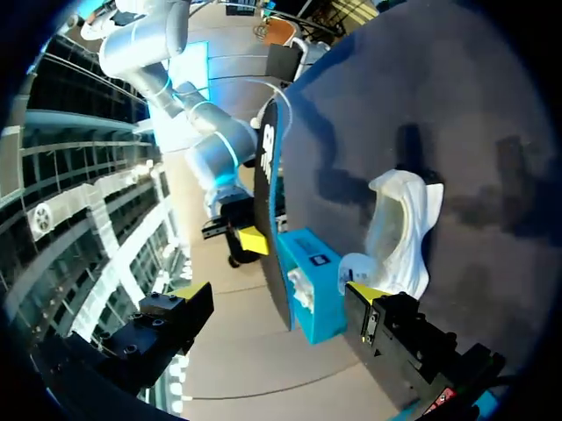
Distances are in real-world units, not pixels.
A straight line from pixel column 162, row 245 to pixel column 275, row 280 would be 7.58m long.
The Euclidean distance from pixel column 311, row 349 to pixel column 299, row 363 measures 0.21m.
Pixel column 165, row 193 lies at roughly 6.07m from the camera.
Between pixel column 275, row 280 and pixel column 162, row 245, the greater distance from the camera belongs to pixel column 162, row 245.
